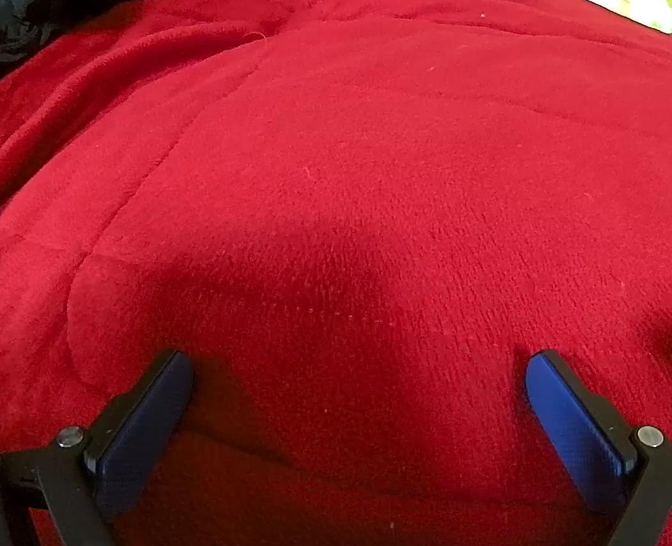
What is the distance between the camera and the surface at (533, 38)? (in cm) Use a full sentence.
The surface at (533, 38) appears at a camera distance of 26.5cm.

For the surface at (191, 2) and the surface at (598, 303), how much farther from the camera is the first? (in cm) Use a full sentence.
The front-to-back separation from the surface at (598, 303) back to the surface at (191, 2) is 19.0cm.

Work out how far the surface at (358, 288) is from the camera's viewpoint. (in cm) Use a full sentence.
From where the picture was taken, the surface at (358, 288) is about 12.8cm away.

